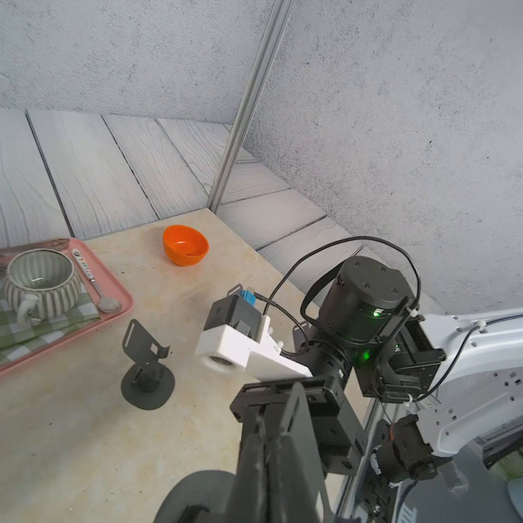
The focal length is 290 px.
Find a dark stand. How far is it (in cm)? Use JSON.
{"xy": [147, 385], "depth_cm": 49.2}
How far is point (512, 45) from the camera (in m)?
0.511
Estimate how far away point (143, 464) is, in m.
0.423
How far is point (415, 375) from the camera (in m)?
0.296
